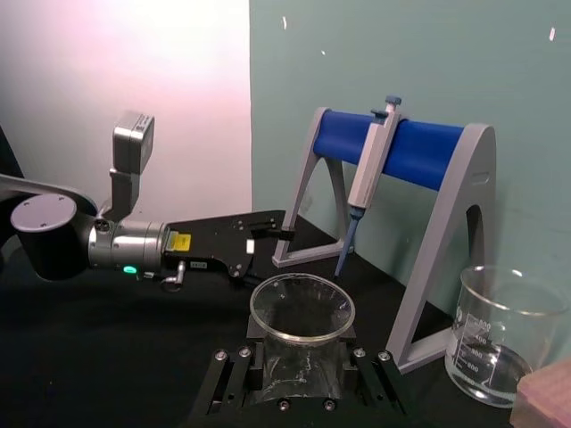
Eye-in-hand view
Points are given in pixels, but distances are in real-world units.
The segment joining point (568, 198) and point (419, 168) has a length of 5.8 inches.
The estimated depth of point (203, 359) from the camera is 16.0 inches.
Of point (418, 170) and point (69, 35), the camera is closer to point (418, 170).
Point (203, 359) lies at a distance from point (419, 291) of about 10.0 inches.
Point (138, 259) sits 14.6 inches from the camera.
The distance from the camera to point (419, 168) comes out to 15.3 inches.
